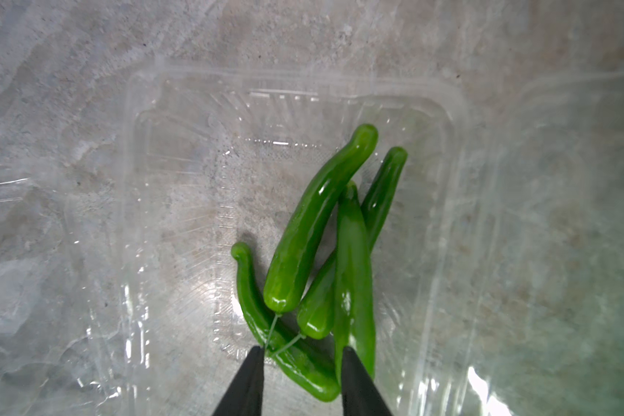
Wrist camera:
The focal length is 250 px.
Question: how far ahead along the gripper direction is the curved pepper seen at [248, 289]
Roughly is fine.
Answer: 5 cm

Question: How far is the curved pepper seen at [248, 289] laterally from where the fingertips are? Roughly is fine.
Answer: Left by 4 cm

